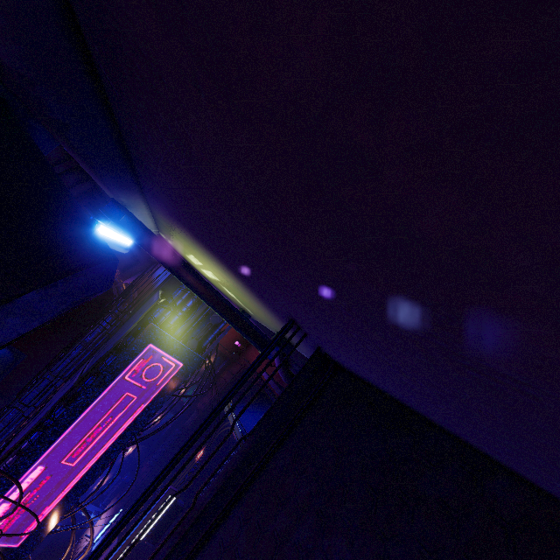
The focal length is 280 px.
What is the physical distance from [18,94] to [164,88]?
2.11 m

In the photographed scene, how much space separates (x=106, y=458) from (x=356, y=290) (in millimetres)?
20567

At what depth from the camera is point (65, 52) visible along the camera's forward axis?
5.36 ft

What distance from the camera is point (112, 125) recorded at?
2.54 metres

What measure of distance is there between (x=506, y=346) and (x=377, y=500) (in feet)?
9.33

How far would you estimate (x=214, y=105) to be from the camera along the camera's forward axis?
1150 mm

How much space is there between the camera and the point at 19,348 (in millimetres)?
42031

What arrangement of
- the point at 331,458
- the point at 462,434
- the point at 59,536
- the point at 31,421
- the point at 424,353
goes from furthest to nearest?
the point at 59,536, the point at 31,421, the point at 331,458, the point at 462,434, the point at 424,353

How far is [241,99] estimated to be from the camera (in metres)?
1.00

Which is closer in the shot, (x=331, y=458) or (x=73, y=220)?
(x=73, y=220)

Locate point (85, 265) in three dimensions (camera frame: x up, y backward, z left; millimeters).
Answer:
(129, -2510, 1745)

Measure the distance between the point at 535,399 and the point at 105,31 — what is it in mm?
2541

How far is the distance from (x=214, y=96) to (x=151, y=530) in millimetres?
23031

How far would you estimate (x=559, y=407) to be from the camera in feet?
3.67

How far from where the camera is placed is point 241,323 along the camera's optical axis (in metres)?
6.98

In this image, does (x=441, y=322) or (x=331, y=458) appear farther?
(x=331, y=458)

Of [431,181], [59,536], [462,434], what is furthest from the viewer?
[59,536]

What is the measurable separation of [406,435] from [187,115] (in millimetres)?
3738

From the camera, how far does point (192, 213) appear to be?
3369 millimetres

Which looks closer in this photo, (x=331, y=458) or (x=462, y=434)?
(x=462, y=434)

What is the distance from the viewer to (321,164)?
0.97m

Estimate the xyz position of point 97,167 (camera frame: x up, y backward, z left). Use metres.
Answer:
(1.42, -3.55, 2.31)

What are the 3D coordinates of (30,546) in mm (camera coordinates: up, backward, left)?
(-14370, -15102, 13473)
